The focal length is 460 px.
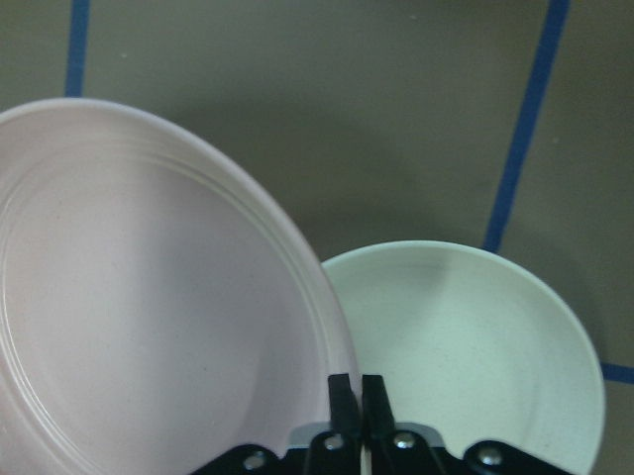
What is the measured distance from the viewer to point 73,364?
17.6cm

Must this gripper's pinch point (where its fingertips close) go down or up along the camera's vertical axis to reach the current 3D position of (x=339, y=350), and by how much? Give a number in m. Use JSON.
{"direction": "up", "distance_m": 0.024}

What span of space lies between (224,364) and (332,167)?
12.9 centimetres

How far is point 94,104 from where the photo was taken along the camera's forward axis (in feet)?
0.461

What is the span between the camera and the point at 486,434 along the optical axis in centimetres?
26.4

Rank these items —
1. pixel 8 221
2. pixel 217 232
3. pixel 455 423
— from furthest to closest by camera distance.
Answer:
1. pixel 455 423
2. pixel 8 221
3. pixel 217 232

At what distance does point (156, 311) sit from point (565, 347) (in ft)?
0.662

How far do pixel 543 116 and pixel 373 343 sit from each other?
0.496 feet

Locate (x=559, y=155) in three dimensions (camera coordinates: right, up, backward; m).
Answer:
(0.126, 0.044, -0.242)

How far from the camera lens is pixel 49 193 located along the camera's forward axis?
0.161 metres

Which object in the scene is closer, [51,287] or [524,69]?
[51,287]

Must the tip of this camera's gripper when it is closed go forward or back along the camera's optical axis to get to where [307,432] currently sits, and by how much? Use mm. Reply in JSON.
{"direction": "back", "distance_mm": 34}

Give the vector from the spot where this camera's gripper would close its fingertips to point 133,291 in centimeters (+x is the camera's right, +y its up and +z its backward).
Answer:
(-7.8, 3.9, -0.1)

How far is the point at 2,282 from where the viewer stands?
179mm

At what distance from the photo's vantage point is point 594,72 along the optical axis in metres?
0.233

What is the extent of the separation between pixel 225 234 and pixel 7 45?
8.04 inches

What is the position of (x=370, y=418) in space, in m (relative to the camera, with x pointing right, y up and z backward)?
(0.014, -0.050, -0.129)

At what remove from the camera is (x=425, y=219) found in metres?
0.252

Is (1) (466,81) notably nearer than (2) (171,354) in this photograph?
No

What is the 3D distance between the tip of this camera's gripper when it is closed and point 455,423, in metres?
0.132

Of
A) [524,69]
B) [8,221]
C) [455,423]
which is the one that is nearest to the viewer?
[8,221]

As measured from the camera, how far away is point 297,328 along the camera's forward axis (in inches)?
5.64

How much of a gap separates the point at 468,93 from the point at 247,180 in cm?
14.5

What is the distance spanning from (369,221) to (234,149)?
84 millimetres

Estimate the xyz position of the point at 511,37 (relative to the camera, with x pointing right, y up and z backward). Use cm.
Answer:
(9.8, 10.3, -23.3)

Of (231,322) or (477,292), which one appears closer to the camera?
(231,322)

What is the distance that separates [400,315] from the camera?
25.4 cm
